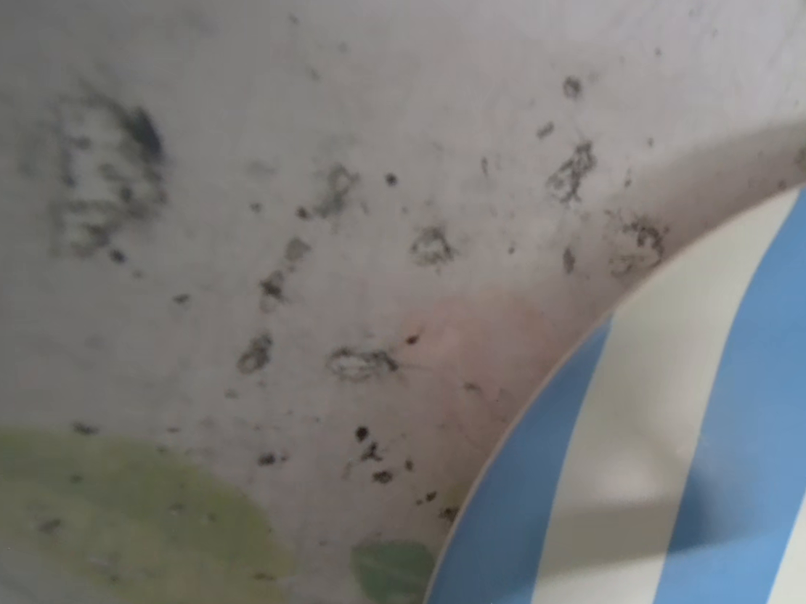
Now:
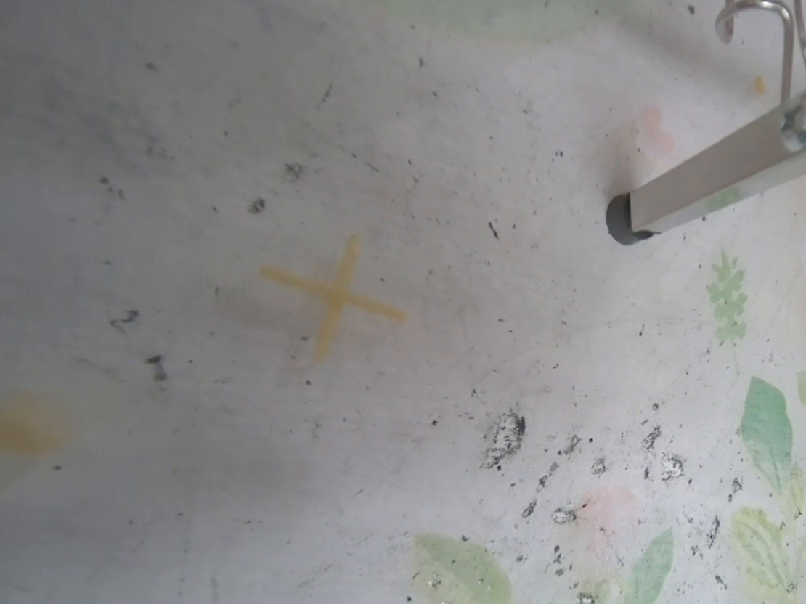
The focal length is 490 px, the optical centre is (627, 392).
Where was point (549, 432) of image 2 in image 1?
[251, 155]
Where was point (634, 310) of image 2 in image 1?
out of view
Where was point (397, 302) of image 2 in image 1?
out of view
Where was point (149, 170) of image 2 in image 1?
out of view
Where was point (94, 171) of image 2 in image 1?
out of view
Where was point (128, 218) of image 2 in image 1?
out of view
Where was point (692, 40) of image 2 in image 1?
out of view
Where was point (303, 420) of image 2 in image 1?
out of view
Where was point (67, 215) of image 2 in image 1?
out of view
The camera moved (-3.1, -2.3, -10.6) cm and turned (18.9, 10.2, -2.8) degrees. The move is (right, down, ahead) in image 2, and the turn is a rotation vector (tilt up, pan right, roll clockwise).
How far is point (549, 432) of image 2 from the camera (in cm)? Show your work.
Match in image 1: (251, 155)
Lens distortion: small, but non-square pixels can throw off triangulation
Depth ≈ 16.5 cm
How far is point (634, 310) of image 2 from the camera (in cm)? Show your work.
Match in image 1: out of view, so can't triangulate
Depth ≈ 17.9 cm
